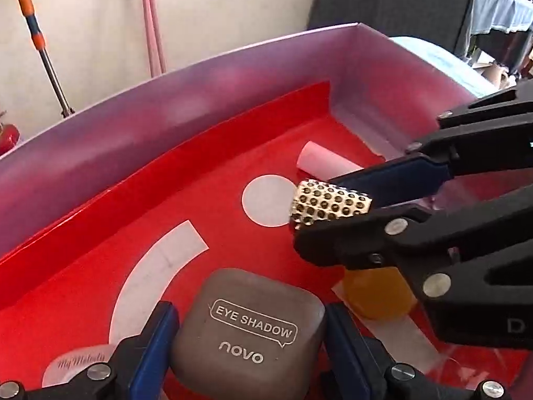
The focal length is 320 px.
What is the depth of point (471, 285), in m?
0.056
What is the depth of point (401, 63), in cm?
15.9
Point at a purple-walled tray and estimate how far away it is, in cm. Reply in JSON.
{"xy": [157, 101], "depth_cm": 13.3}
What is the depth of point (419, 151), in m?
0.112
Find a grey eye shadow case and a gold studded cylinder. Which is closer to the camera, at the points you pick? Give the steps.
Grey eye shadow case: at (249, 345), depth ≈ 9.9 cm
Gold studded cylinder: at (330, 205), depth ≈ 12.0 cm
Depths: 9.9 < 12.0
Closer to the camera: grey eye shadow case
